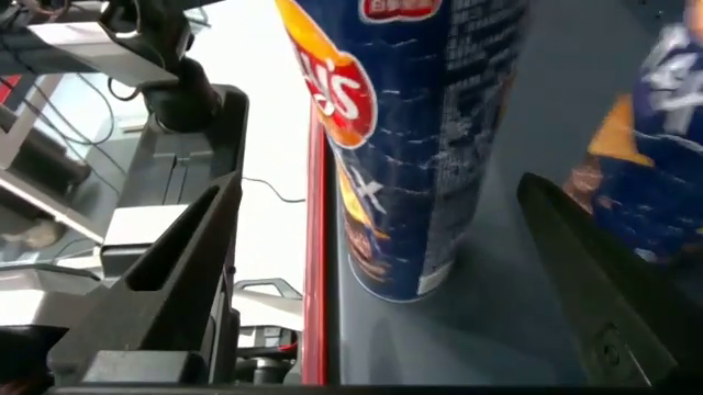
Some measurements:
Query: Camera-to-spot at pixel (141,58) range?
Result: ~38.6 cm.
Query: Now find how far the spot at pixel (232,111) is from the spot at pixel (157,266).
Result: ~46.8 cm.
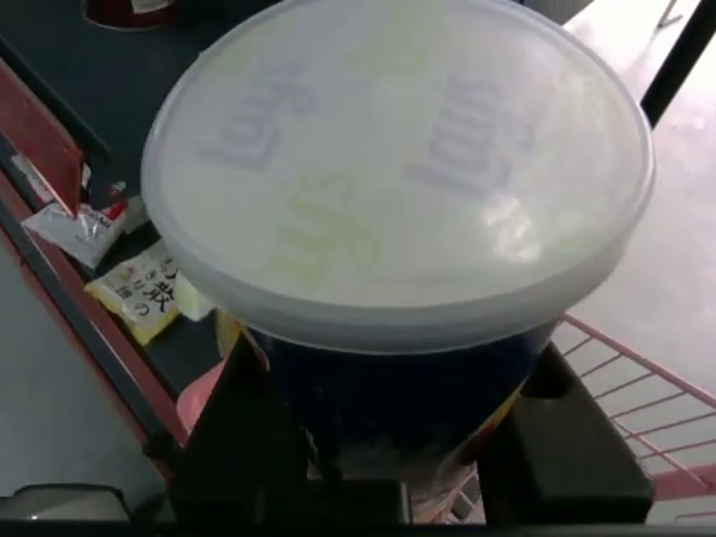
Query: Camera-to-spot at pixel (24,400) range?
Result: ~104.1 cm.
Query: Now find how far the spot at pixel (682,484) is from the spot at pixel (24,400).
Result: ~119.3 cm.
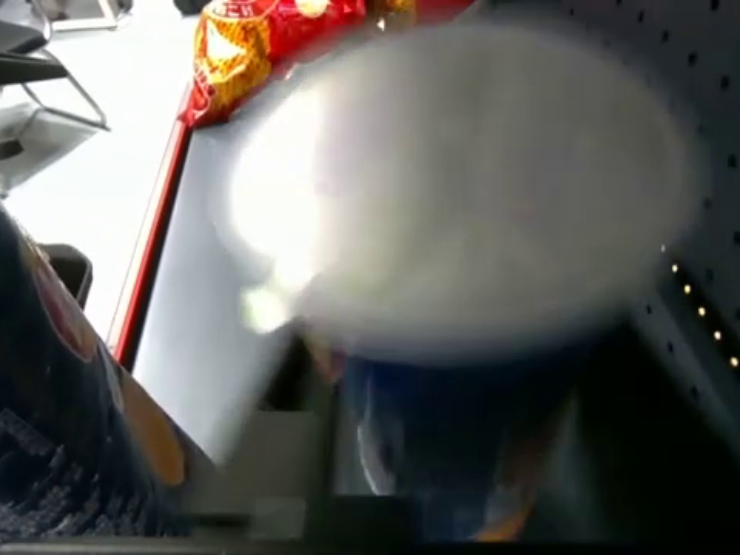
Query: Camera-to-spot at pixel (13,378) range?
Result: ~10.4 cm.
Query: Now find how far the spot at pixel (33,346) is from the spot at pixel (733,165).
Result: ~25.1 cm.
